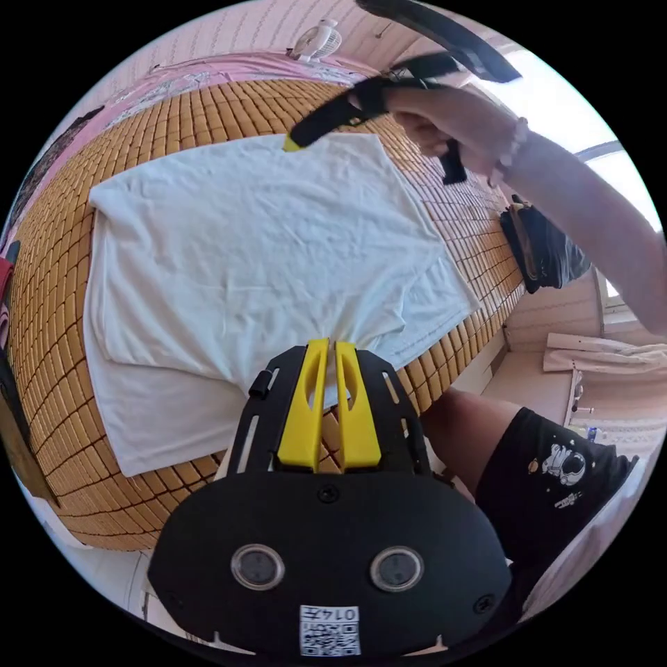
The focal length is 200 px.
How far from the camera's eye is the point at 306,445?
0.064m

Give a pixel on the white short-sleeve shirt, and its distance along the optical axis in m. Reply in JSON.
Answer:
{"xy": [257, 243], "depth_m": 0.166}

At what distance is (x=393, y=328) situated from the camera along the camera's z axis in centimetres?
21.1

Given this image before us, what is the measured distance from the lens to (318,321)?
0.597 feet

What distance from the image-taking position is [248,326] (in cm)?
15.8

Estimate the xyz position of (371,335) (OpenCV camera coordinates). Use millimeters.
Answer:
(37, -5, 200)

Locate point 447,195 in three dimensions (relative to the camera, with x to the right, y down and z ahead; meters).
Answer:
(0.240, -0.310, 0.307)

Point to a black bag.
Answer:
[541, 249]

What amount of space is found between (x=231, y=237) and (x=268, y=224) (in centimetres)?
3.9

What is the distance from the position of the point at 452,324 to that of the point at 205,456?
333mm

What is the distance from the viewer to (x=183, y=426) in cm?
12.8

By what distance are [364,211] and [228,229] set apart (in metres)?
0.161

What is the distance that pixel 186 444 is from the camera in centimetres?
12.7

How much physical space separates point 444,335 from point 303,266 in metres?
0.201

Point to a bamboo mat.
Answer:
(208,111)

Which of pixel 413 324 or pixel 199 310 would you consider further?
pixel 413 324

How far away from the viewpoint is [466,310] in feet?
0.878

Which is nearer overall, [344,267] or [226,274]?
[226,274]

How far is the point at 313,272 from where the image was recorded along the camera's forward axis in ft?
0.603

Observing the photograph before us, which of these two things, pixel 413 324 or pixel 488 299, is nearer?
pixel 413 324
